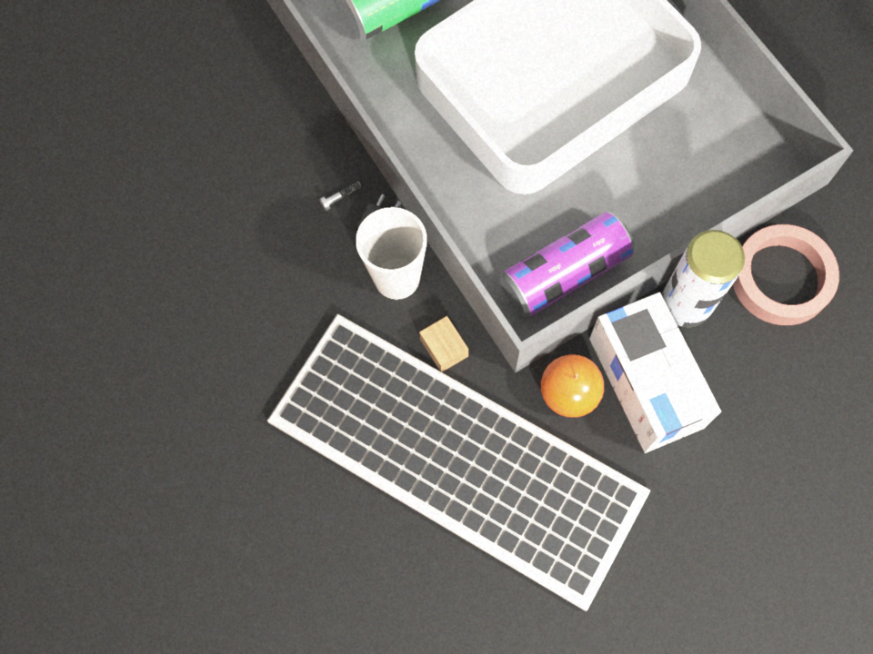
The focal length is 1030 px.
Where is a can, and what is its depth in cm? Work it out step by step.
Location: (703, 277)
Opposite edges: (680, 262), (724, 294)
Apparent size = sqrt((724 - 680)^2 + (294 - 262)^2) = 54 px
True size ≈ 5.1 cm
Distance = focal length * true size / apparent size = 1030 * 5.1 / 54 = 97.3 cm
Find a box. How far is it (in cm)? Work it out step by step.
Location: (653, 372)
Opposite edges: (622, 307), (684, 435)
Apparent size = sqrt((684 - 622)^2 + (435 - 307)^2) = 142 px
True size ≈ 13.5 cm
Distance = focal length * true size / apparent size = 1030 * 13.5 / 142 = 97.9 cm
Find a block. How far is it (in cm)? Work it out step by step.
Location: (444, 344)
Opposite edges: (432, 325), (456, 363)
Apparent size = sqrt((456 - 432)^2 + (363 - 325)^2) = 45 px
True size ≈ 4.5 cm
Distance = focal length * true size / apparent size = 1030 * 4.5 / 45 = 103.0 cm
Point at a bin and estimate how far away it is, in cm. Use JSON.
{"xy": [551, 78], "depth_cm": 114.8}
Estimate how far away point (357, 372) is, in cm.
103.1
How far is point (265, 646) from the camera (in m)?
0.966
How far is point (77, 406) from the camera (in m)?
1.043
